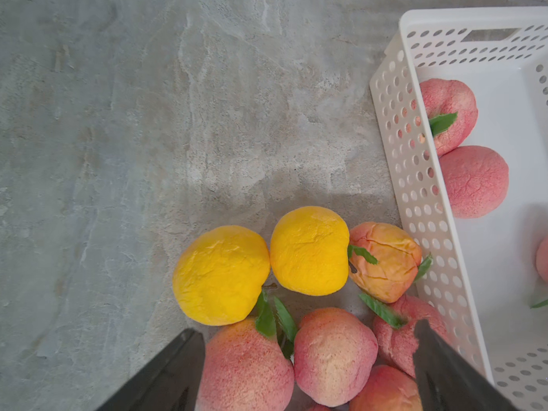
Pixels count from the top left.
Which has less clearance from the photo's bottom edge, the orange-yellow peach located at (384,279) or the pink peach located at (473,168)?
the orange-yellow peach

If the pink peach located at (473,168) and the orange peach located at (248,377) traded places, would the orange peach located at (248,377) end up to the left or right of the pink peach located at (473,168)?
right

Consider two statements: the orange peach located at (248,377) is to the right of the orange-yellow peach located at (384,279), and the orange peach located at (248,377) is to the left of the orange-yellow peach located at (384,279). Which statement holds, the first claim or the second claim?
the second claim

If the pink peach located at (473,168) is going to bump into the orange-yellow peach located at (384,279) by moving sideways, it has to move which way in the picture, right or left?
left

